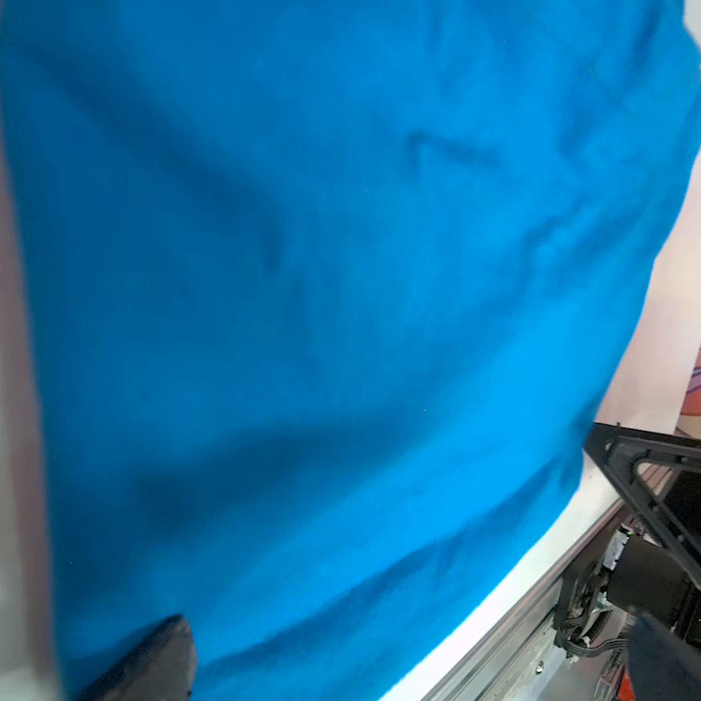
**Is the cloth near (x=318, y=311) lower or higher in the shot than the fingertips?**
higher

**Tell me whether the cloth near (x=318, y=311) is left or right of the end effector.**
left

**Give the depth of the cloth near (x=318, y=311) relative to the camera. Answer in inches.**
3in

